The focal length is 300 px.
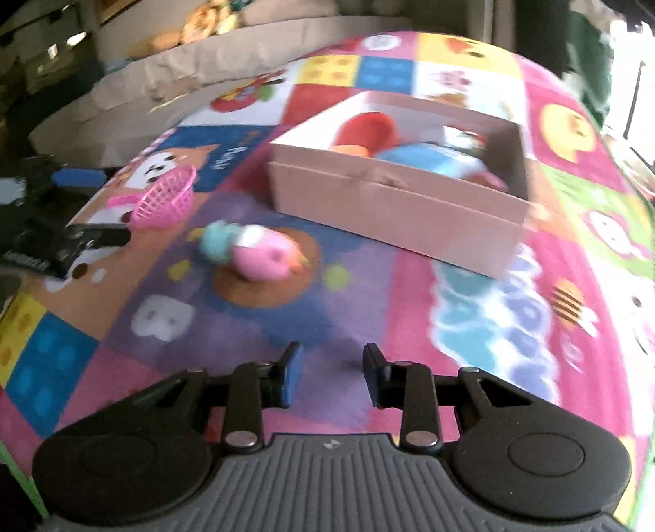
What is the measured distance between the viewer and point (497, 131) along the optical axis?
27.8 cm

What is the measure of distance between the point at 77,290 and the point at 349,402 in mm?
262

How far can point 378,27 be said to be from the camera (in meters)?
0.882

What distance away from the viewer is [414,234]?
21.0 cm

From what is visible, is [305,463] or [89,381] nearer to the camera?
[305,463]

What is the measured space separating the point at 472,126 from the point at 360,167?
0.198 metres

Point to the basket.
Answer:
[166,201]

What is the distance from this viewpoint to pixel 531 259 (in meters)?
0.212

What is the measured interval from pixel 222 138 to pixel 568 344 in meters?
0.490

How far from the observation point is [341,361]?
16.8 cm

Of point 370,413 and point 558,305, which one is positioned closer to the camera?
point 370,413

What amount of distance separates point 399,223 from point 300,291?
0.275 ft

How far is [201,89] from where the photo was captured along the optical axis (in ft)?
3.876

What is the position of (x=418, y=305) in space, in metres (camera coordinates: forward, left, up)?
(0.192, -0.057, -0.019)

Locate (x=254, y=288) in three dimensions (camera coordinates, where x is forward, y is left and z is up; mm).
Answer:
(208, 53, -8)

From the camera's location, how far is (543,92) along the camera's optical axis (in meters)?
0.368

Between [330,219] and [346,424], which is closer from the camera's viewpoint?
[346,424]

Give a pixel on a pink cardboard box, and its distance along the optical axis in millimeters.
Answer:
(393,205), 202 millimeters

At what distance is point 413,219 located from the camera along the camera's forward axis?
202 millimetres
